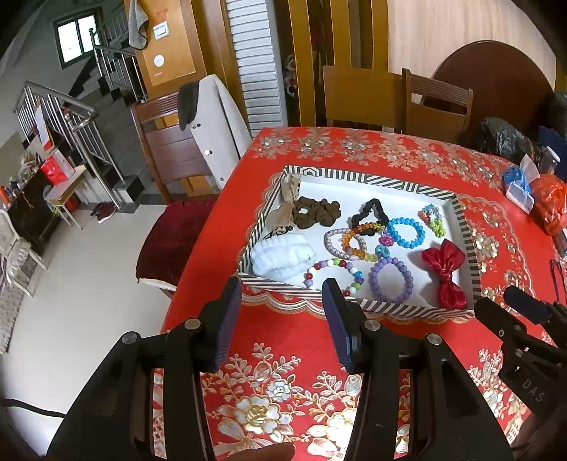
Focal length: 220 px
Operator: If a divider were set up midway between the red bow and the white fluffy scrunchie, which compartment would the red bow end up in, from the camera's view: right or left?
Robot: right
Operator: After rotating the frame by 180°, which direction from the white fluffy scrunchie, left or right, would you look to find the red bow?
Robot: left
